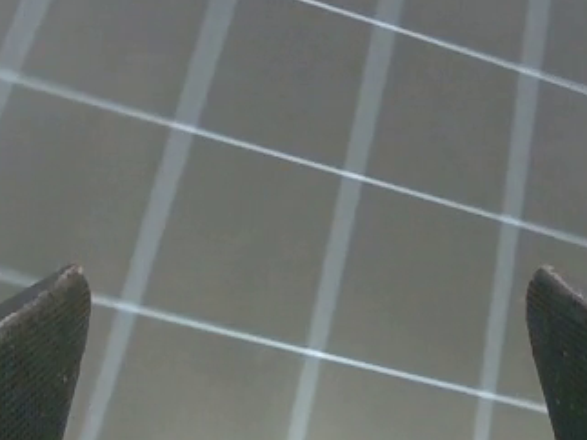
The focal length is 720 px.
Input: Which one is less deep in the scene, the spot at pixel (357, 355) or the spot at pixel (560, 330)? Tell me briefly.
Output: That would be the spot at pixel (560, 330).
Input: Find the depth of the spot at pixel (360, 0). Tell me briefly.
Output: About 462mm.
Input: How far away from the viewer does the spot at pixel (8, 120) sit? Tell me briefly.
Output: 399mm or so.
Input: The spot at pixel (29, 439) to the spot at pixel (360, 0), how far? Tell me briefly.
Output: Somewhere around 395mm.
